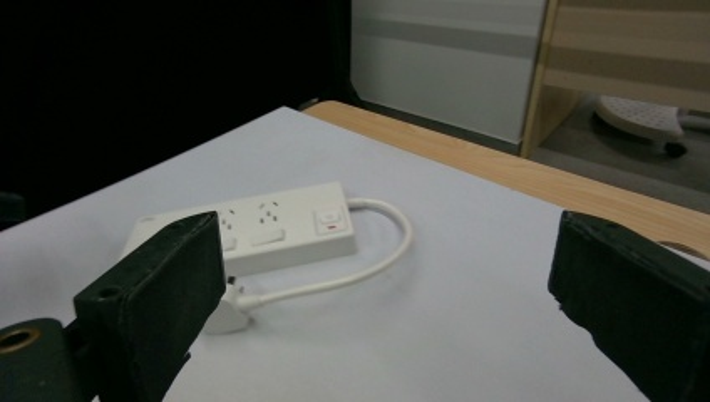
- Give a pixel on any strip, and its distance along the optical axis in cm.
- (x=252, y=225), 34 cm
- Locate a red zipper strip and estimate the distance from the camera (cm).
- This photo doesn't show any red zipper strip.
